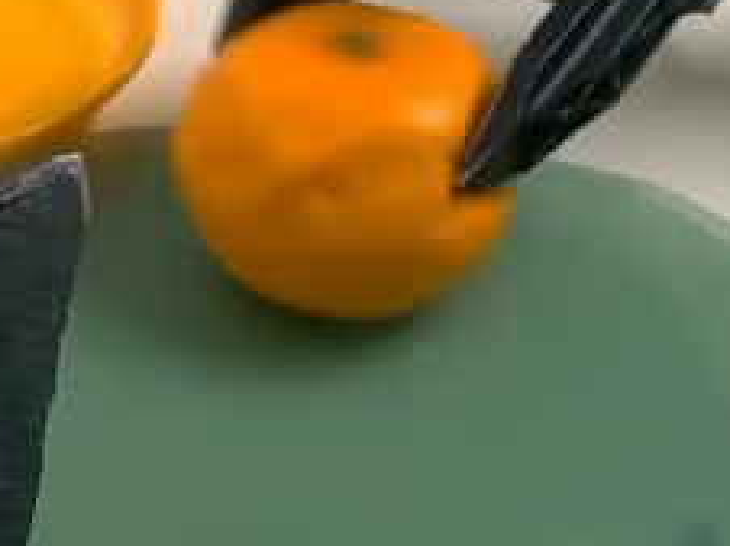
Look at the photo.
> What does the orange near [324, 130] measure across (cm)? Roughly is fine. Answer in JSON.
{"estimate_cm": 6}
